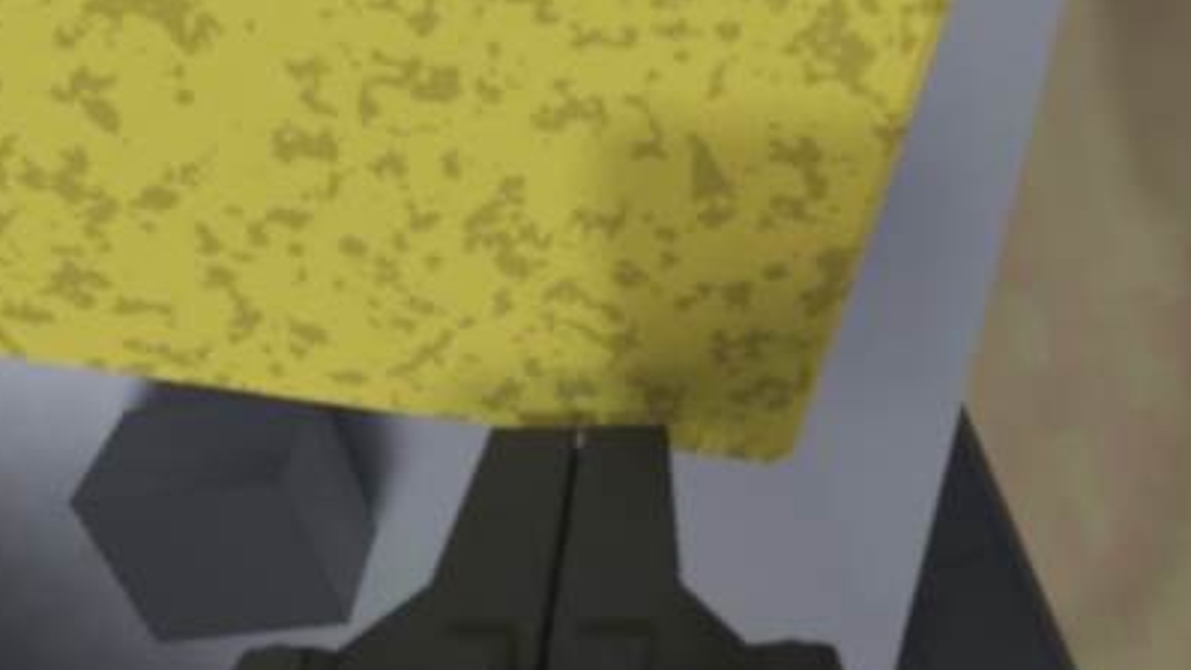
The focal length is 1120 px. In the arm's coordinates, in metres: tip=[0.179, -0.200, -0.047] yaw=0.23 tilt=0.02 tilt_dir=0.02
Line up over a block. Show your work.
Block: at (228, 518)
Spot straight below the gripper: (593, 405)
Error right in the picture: about -0.057 m
Error up in the picture: about -0.039 m
Picture right, in the arm's axes = (cos(yaw), sin(yaw)) = (cos(0.23), sin(0.23)) = (0.974, 0.228)
Picture up, in the arm's axes = (-sin(yaw), cos(yaw)) = (-0.228, 0.974)
Move = error right * picture right + error up * picture up = -0.057 * (0.974, 0.228) + (-0.039) * (-0.228, 0.974) = (-0.047, -0.051) m
Target = tip + move = (0.179, -0.200) + (-0.047, -0.051) = (0.132, -0.251) m
Length of the move = sqrt((-0.047)^2 + (-0.051)^2) = 0.069 m
Lined up before the move (within 0.02 m)? 0.069 >= 0.02, so no
